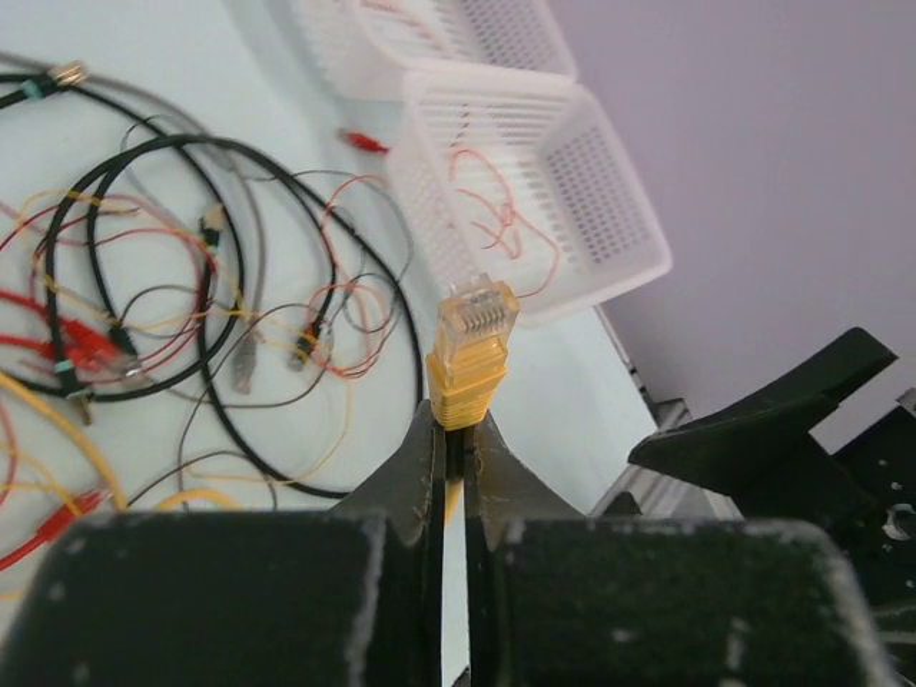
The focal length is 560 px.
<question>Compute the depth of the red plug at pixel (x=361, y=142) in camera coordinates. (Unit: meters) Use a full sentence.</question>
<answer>From the viewpoint of this photo, the red plug at pixel (x=361, y=142) is 0.567 meters away.</answer>
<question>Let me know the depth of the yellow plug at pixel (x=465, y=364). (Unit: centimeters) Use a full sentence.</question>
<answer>The distance between the lens and the yellow plug at pixel (x=465, y=364) is 10.6 centimeters.</answer>
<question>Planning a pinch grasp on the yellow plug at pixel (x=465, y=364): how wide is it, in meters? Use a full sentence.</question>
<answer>A gripper closing on the yellow plug at pixel (x=465, y=364) needs an opening of about 0.014 meters.</answer>
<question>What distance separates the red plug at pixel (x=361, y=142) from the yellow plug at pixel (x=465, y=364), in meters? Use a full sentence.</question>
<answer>The distance separating the red plug at pixel (x=361, y=142) and the yellow plug at pixel (x=465, y=364) is roughly 0.517 meters.</answer>
